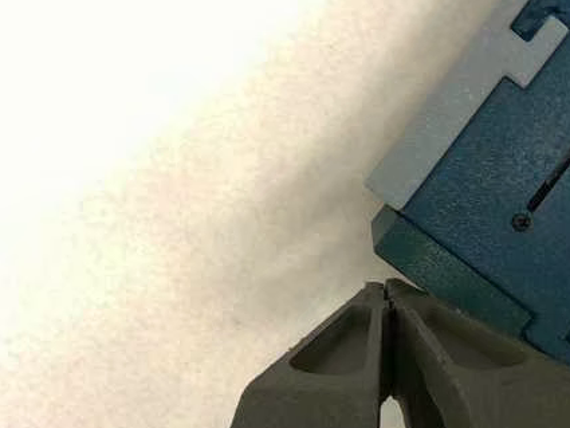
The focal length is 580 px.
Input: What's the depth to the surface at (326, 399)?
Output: 81 millimeters or so.
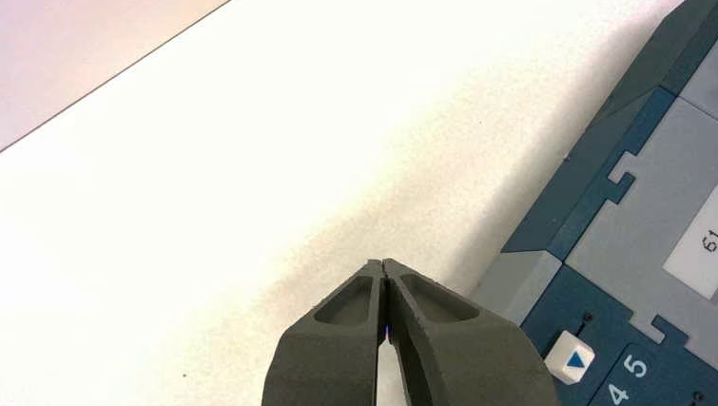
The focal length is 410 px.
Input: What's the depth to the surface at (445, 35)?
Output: 307 millimeters or so.
